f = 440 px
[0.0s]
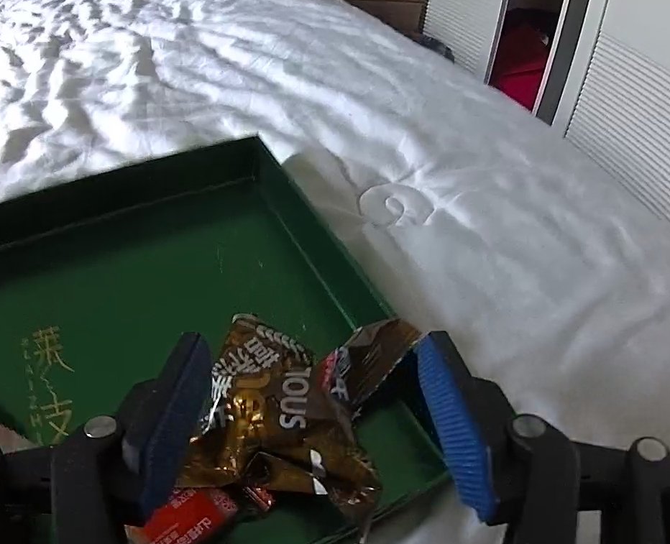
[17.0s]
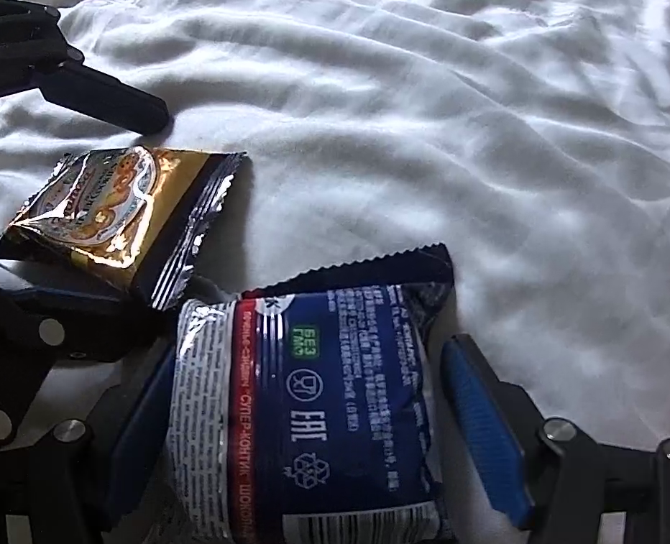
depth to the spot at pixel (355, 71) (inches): 6.3
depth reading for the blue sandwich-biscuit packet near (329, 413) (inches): 3.4
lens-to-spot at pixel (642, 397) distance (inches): 4.3
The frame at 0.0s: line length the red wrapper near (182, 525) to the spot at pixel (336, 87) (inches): 13.7
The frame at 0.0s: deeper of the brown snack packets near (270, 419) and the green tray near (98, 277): green tray
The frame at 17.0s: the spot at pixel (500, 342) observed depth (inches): 4.5
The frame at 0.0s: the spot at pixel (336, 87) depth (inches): 14.3
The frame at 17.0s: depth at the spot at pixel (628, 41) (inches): 7.4
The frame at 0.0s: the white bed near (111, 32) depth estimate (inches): 18.0
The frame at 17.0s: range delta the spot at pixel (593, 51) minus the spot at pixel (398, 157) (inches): 1.5
